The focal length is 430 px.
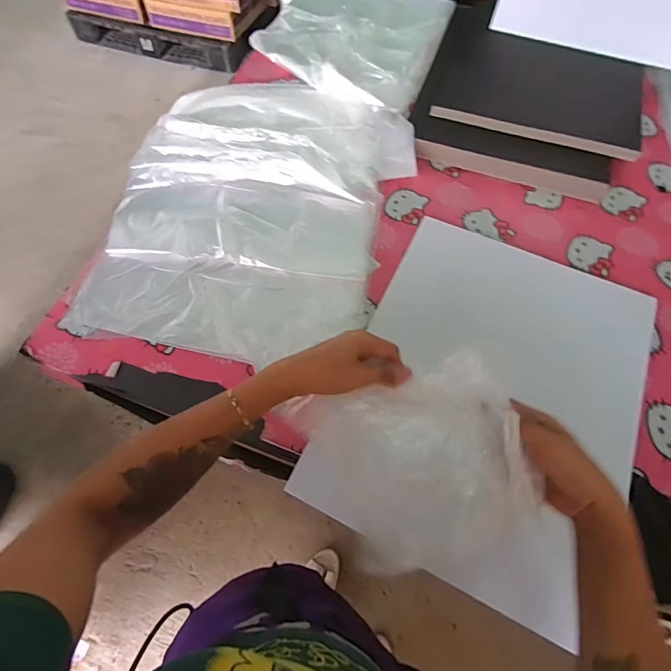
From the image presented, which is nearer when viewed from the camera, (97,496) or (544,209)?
(97,496)

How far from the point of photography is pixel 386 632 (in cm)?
126.8

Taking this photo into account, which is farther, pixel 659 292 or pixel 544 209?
pixel 544 209

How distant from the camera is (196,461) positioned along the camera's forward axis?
1.318 feet

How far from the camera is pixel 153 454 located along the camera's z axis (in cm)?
37.8

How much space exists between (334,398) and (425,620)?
111.7 centimetres

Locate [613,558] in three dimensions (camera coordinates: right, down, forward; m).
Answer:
(0.236, 0.189, 0.386)

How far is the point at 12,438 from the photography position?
1483mm

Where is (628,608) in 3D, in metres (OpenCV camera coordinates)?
(0.235, 0.218, 0.367)

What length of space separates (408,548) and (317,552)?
1064mm

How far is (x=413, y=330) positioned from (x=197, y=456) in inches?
14.03

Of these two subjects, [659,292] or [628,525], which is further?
[659,292]

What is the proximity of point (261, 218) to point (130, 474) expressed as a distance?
0.52 metres

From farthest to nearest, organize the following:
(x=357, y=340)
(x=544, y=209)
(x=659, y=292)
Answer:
(x=544, y=209) → (x=659, y=292) → (x=357, y=340)

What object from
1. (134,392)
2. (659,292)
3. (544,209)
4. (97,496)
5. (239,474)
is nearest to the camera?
(97,496)

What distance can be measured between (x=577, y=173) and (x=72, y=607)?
954mm

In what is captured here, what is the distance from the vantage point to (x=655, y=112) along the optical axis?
924 millimetres

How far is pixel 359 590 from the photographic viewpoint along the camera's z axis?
1.28m

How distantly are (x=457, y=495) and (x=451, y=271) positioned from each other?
0.35m

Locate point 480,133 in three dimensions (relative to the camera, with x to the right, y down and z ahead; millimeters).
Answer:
(289, -407, 852)

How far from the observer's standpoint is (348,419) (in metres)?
0.43

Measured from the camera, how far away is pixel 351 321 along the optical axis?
0.66 m

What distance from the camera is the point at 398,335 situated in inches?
25.07
